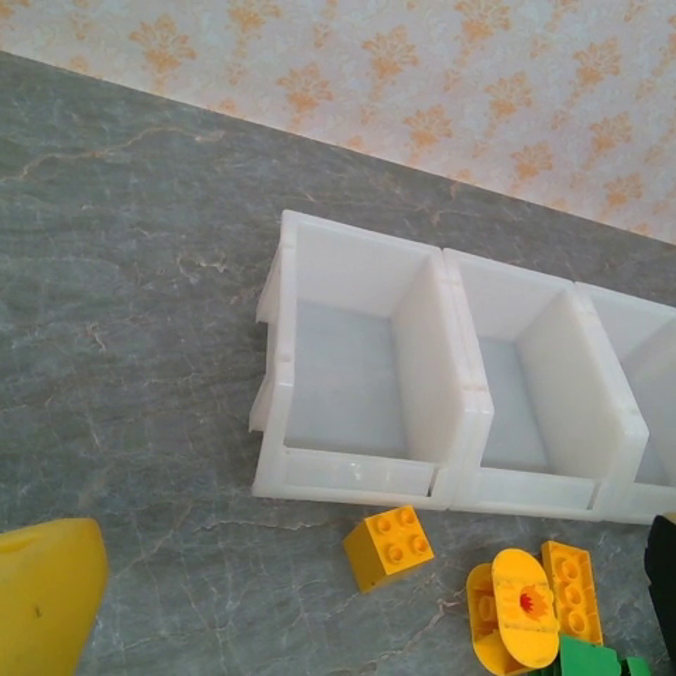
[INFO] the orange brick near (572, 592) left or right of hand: right
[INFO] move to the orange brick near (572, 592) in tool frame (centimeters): right by 13, down by 23, forward by 18
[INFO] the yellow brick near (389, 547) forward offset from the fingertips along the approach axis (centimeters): 15
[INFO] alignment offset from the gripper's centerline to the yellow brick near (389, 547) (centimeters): right by 1, down by 16
